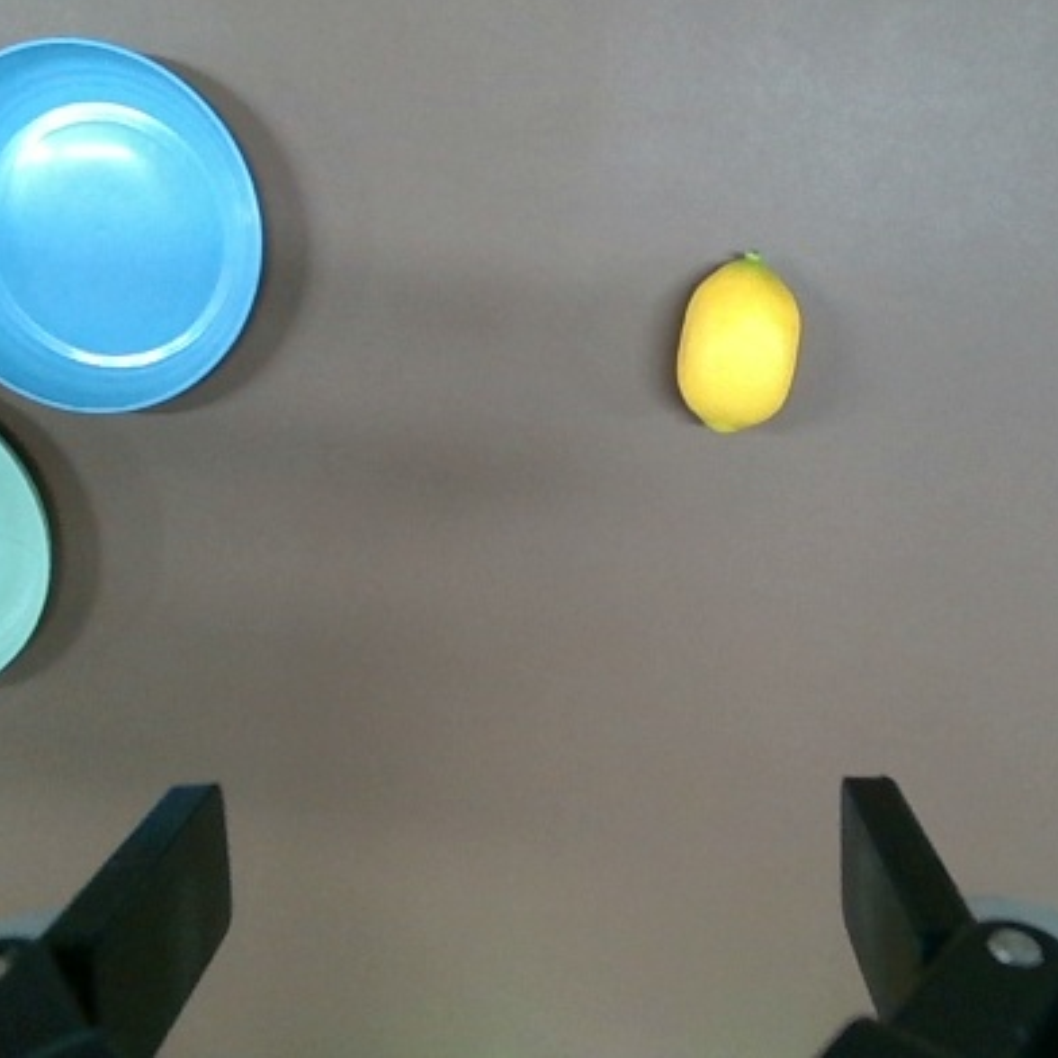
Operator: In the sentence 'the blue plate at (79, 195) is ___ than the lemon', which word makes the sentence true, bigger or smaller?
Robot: bigger
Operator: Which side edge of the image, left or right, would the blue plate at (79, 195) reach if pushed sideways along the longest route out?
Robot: right
